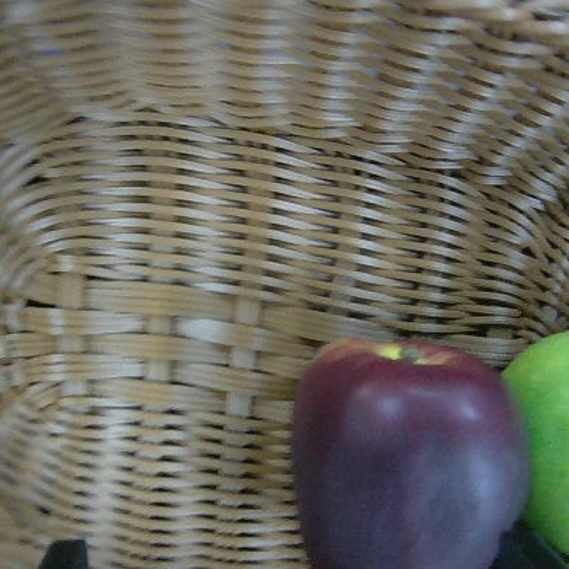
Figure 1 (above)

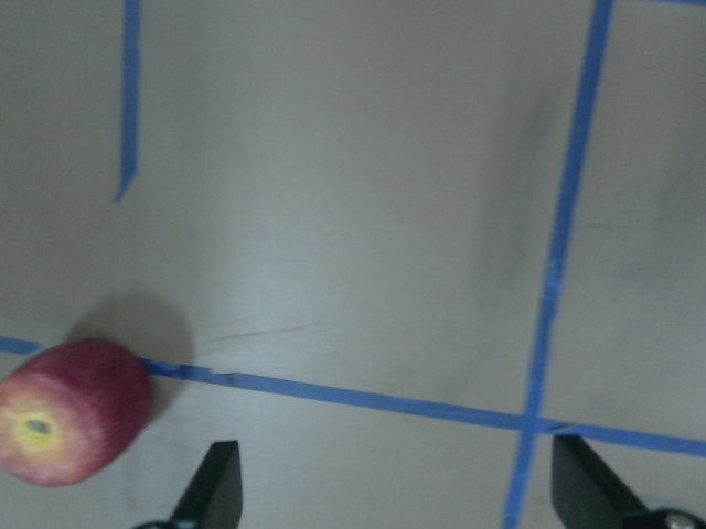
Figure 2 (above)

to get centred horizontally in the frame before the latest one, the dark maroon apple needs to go left.
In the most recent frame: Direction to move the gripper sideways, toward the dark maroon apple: left.
